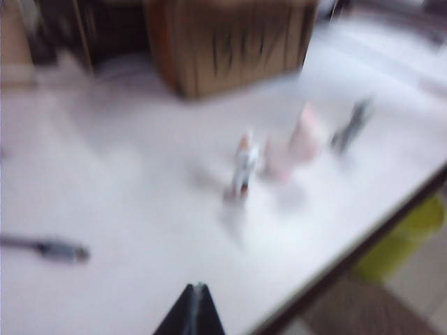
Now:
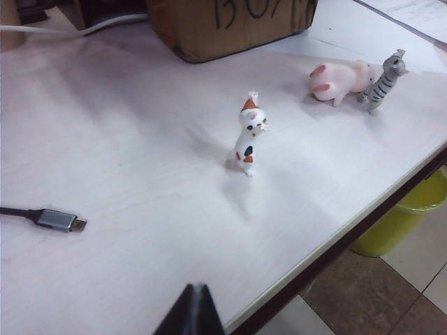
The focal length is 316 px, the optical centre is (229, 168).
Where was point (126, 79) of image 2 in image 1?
[130, 118]
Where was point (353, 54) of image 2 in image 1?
[341, 91]
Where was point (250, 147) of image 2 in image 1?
[246, 181]
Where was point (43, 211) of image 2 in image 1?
[52, 244]
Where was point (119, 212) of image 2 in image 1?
[123, 245]
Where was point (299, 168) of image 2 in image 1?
[291, 200]
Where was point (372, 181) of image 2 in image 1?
[360, 212]
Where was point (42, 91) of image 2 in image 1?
[52, 130]
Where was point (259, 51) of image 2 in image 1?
[254, 90]
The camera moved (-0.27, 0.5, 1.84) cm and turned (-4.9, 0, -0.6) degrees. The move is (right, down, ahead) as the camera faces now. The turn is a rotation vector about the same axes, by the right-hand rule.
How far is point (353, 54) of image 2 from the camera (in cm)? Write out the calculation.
In image 1: (341, 91)
Lens distortion: small
With the camera's turn undone = (341, 91) rotated by (4.9, 0, 0.6) degrees = (345, 63)
Parallax in y = 63 − 54 = 9 px, too small to triangulate
Estimated depth ≈ 38.6 cm
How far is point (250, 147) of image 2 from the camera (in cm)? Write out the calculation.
In image 1: (246, 181)
Lens distortion: small
With the camera's turn undone = (246, 181) rotated by (4.9, 0, 0.6) degrees = (246, 154)
Parallax in y = 154 − 147 = 7 px, too small to triangulate
Estimated depth ≈ 23.1 cm
